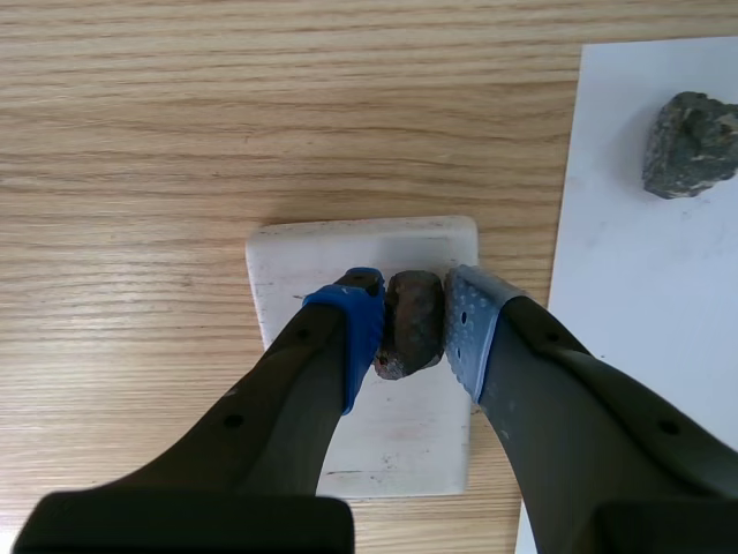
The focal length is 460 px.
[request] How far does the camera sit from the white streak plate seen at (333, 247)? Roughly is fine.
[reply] 12 centimeters.
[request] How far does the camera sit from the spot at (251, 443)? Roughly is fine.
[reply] 8 centimeters.
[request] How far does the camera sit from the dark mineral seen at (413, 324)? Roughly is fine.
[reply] 13 centimeters.
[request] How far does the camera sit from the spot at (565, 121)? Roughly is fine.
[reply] 11 centimeters.
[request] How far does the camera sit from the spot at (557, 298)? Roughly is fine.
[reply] 14 centimeters.
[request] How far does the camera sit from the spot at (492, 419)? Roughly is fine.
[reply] 12 centimeters.
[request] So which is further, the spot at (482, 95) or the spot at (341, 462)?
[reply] The spot at (341, 462).
